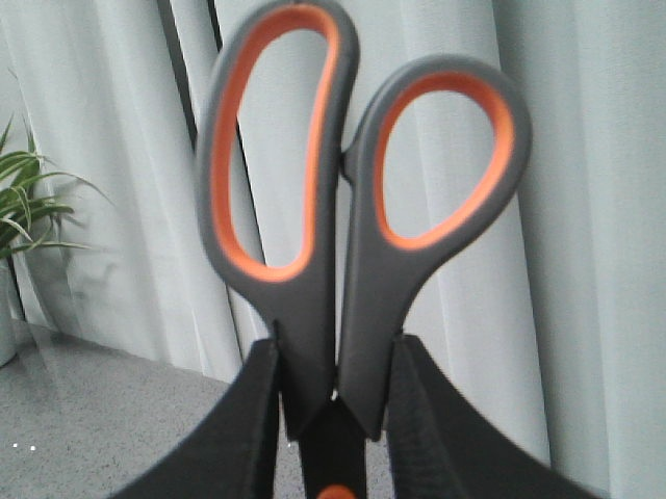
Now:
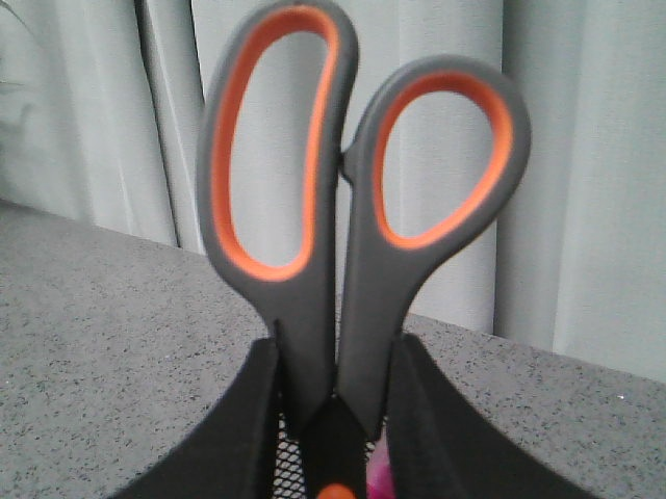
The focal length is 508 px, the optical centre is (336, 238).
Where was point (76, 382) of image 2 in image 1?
out of view
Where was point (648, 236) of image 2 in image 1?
out of view
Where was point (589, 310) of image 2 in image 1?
[641, 453]
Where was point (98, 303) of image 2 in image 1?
hidden
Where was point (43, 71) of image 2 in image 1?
[124, 236]
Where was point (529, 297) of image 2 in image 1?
[583, 437]
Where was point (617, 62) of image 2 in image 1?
[626, 243]
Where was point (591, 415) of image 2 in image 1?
out of view
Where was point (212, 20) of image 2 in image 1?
[269, 201]
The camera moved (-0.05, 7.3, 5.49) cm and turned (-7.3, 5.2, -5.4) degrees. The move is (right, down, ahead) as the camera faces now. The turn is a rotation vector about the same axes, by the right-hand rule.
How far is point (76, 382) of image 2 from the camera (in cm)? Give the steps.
Match in image 1: out of view, so can't triangulate
Depth by eye ~ 32.9 cm
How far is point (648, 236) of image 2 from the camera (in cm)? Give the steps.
Match in image 1: out of view, so can't triangulate
Depth by eye ~ 31.0 cm
